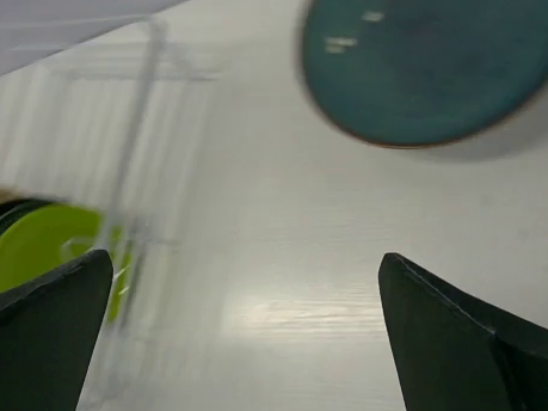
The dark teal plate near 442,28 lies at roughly 38 cm from the camera.
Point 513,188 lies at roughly 36 cm from the camera.
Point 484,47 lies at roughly 35 cm from the camera.
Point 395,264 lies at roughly 13 cm from the camera.
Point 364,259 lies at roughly 40 cm from the camera.
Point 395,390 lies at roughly 37 cm from the camera.
